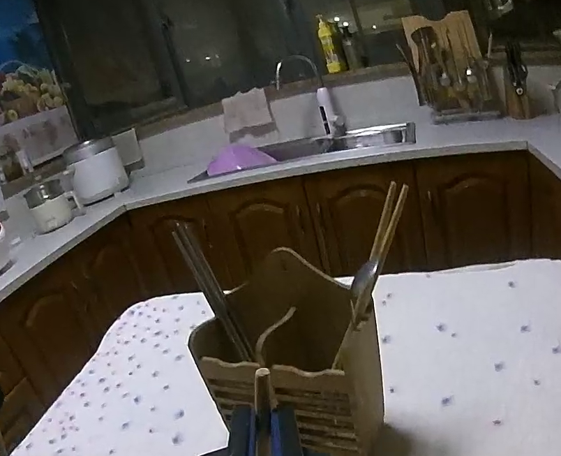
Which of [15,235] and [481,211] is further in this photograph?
[15,235]

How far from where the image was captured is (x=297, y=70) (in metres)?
1.89

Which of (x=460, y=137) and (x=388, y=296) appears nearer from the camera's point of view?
(x=388, y=296)

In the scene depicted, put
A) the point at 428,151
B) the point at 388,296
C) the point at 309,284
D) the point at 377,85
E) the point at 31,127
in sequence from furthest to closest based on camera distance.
the point at 31,127 > the point at 377,85 > the point at 428,151 > the point at 388,296 > the point at 309,284

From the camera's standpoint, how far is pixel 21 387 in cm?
102.4

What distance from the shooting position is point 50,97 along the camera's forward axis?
2117 millimetres

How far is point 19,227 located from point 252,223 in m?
1.05

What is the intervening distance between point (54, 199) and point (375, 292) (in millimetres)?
1395

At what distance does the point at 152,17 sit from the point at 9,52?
2.599 feet

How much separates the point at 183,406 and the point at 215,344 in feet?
0.50

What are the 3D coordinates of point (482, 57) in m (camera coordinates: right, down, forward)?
(0.744, -0.661, 1.390)

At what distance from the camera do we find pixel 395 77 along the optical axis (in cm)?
164.7

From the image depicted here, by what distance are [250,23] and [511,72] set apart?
1.19 m

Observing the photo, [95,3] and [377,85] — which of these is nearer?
[377,85]

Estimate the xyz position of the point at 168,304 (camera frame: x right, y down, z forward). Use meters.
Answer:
(-0.198, 0.133, 0.732)

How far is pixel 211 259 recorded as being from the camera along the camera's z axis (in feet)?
5.17

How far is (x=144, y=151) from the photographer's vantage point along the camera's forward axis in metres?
2.12

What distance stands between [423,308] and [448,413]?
18.9cm

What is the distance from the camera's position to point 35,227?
1641 millimetres

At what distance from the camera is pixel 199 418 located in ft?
1.45

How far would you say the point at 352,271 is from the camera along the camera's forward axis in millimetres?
1438

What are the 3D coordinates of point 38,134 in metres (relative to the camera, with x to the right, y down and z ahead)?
(-1.271, -0.553, 2.014)

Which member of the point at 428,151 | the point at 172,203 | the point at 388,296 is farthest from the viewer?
the point at 172,203
